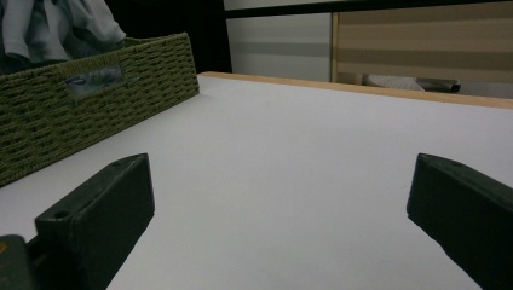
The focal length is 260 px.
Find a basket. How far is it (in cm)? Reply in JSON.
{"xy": [56, 121], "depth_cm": 35.5}
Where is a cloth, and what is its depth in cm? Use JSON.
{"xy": [56, 30], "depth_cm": 35.2}
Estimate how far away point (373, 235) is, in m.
0.201
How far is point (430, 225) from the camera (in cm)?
8.4
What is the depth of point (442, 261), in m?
0.175
